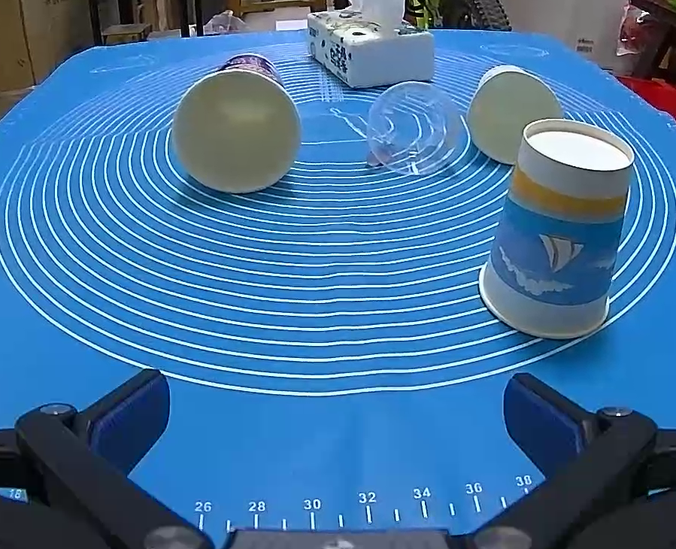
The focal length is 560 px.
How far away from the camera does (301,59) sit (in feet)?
1.923

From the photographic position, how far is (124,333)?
0.252m

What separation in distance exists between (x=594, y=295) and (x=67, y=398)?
0.780ft

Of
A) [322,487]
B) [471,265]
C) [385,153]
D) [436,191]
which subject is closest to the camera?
[322,487]

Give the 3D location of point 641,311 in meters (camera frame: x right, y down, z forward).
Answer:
(0.155, 0.021, 0.259)

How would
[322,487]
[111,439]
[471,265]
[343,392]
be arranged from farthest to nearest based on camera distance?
[471,265] > [343,392] > [322,487] > [111,439]

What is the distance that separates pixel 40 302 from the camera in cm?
26.9

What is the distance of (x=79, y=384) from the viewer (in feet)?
0.742

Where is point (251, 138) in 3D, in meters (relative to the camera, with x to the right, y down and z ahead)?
(-0.053, -0.083, 0.334)

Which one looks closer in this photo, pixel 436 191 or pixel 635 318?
pixel 635 318

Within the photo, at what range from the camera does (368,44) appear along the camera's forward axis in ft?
1.580

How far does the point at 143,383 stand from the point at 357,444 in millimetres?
102

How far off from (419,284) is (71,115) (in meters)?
0.393

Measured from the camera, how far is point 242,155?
339 millimetres

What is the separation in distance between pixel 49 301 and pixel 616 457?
274mm

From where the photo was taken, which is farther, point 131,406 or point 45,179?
point 45,179

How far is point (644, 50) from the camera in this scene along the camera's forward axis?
1139 mm

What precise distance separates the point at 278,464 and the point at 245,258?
13.1 centimetres

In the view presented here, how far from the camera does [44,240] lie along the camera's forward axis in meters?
0.315

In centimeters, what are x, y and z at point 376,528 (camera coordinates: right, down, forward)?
(1.3, 8.6, 17.7)

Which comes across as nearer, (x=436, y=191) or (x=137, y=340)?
(x=137, y=340)

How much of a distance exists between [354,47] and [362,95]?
4.6 cm

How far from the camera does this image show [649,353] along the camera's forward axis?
23.6 cm
